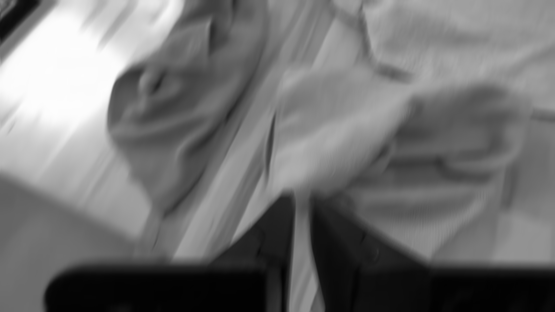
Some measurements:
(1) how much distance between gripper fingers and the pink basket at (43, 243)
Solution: 29.9 cm
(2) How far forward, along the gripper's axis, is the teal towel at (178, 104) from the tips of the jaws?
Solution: 21.2 cm
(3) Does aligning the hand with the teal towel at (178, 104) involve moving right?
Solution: No
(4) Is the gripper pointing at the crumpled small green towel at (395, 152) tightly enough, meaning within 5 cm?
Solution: No
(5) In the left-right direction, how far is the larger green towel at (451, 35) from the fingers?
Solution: 19.5 cm right
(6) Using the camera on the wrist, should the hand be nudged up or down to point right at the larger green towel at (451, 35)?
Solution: Up
